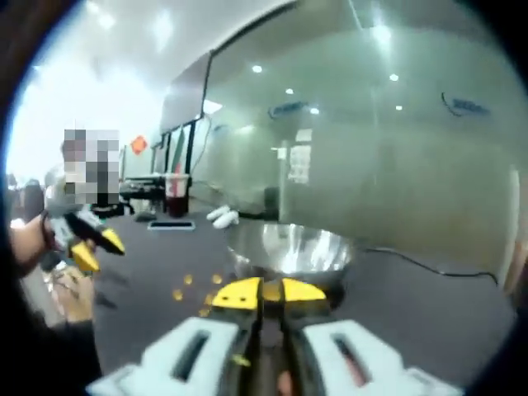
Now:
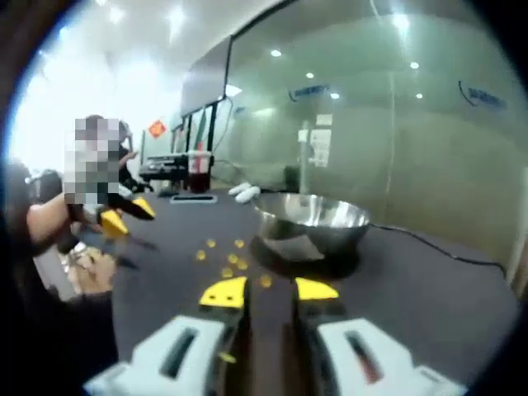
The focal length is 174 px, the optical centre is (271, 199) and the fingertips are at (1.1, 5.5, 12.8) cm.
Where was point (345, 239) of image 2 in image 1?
[327, 278]
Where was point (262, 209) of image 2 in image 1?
[237, 251]
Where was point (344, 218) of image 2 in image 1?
[326, 250]
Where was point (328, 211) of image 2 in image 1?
[309, 243]
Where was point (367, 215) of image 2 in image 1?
[353, 244]
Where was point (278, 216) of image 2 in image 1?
[253, 260]
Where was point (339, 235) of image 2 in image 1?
[321, 275]
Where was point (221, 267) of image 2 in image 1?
[199, 307]
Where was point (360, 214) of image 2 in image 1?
[342, 244]
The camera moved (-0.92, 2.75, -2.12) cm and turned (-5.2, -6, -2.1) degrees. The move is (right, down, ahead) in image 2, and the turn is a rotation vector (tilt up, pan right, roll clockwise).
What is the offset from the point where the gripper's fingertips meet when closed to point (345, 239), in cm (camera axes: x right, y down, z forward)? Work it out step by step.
Match in image 1: (327, 278)
Lens distortion: too large to triangulate
Depth by eye ≈ 19.8 cm
Right of the camera ≈ 9.2 cm
Down from the camera ≈ 5.0 cm
From the fingertips = (right, down, depth) - fingertips = (9.2, 5.0, 19.8) - (1.1, 5.5, 12.8) = (8.1, -0.5, 7.0) cm
Is that point where the fingertips would close? no
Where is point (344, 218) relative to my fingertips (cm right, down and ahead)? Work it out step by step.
Match in image 1: (326, 250)
Lens distortion: too large to triangulate
Depth by eye ≈ 30.3 cm
Right of the camera ≈ 13.7 cm
Down from the camera ≈ 3.5 cm
From the fingertips = (right, down, depth) - fingertips = (13.7, 3.5, 30.3) - (1.1, 5.5, 12.8) = (12.6, -2.0, 17.5) cm
Is that point where the fingertips would close? no
